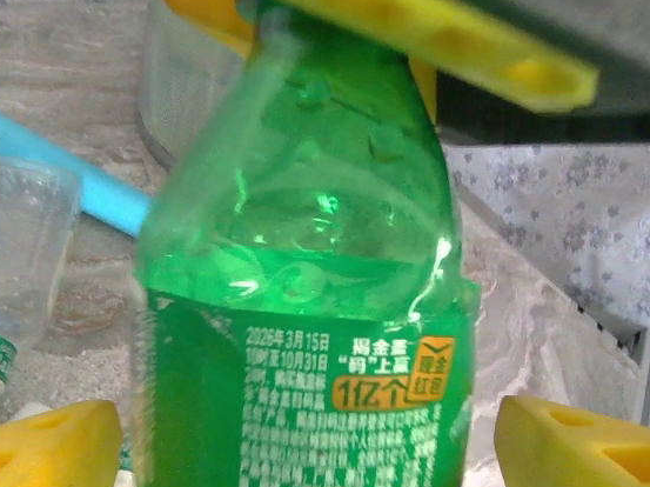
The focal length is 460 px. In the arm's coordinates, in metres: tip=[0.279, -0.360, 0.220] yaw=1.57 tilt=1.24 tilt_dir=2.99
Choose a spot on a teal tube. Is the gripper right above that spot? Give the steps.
Teal tube: at (22, 146)
Going straight down, the gripper lands at: (304, 424)
Gap right in the picture ≈ -0.143 m
Gap up in the picture ≈ 0.228 m
Picture right, in the arm's axes = (cos(yaw), sin(yaw)) = (cos(1.57), sin(1.57)) = (0.001, 1.000)
Picture up, in the arm's axes = (-sin(yaw), cos(yaw)) = (-1.000, 0.001)
Move = gap right * picture right + gap up * picture up = -0.143 * (0.001, 1.000) + 0.228 * (-1.000, 0.001) = (-0.228, -0.143) m
New position = tip + move = (0.279, -0.360) + (-0.228, -0.143) = (0.051, -0.503) m
Length of the move = sqrt((-0.228)^2 + (-0.143)^2) = 0.269 m
Lined up (within 0.02 m)? 0.269 >= 0.02, so no
